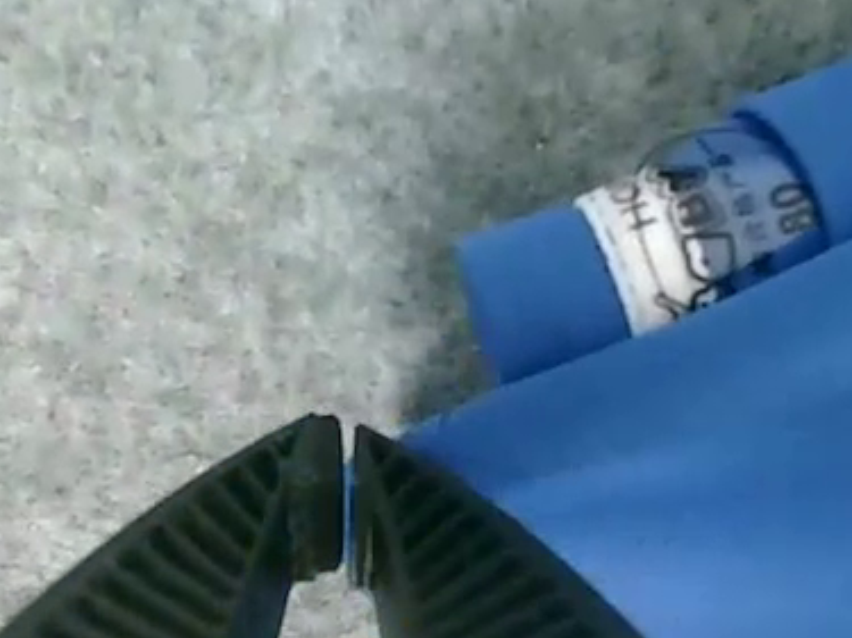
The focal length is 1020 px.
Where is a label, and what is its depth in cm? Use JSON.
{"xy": [698, 225], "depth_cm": 12.4}
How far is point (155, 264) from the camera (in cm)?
14.1
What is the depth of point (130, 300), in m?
0.14
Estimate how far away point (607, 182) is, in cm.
13.6
